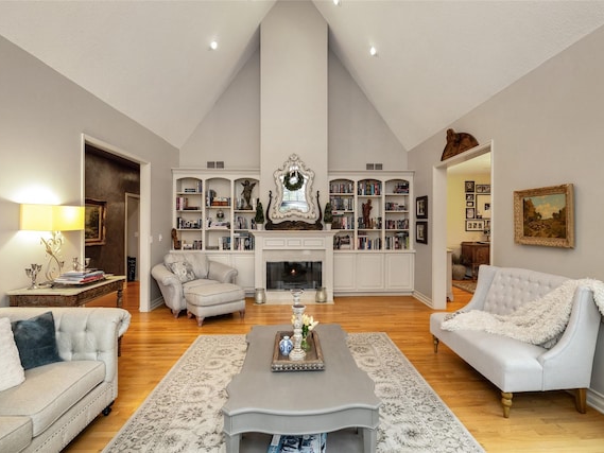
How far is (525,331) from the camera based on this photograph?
2.59 meters

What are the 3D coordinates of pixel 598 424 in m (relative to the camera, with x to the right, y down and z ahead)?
(2.09, 1.40, 2.23)

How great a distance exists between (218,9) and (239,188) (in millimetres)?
3057

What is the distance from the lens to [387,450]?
6.43ft

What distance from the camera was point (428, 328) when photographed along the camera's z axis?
14.3 feet

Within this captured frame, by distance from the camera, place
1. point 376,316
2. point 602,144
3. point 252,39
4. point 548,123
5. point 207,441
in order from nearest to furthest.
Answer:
point 207,441 → point 602,144 → point 548,123 → point 376,316 → point 252,39

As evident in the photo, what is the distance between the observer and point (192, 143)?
6531mm

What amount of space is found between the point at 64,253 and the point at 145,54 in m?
2.50

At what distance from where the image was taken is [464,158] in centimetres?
451

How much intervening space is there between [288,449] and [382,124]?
240 inches

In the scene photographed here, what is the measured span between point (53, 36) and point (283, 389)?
140 inches

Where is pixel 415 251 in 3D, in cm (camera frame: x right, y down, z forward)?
(223, 50, 624)

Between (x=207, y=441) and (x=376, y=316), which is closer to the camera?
(x=207, y=441)

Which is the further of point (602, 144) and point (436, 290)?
point (436, 290)

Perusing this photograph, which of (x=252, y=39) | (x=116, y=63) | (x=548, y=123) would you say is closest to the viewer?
(x=548, y=123)

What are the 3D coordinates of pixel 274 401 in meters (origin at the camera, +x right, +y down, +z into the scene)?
(-0.15, 0.94, 1.72)

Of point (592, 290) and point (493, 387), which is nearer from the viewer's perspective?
point (592, 290)

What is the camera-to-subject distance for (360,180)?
6447mm

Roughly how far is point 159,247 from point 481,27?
5461mm

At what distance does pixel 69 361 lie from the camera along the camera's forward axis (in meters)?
2.23

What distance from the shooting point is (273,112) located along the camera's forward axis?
5.88 m

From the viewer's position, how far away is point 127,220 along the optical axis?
7769mm

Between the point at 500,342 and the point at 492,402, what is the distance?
0.48 metres
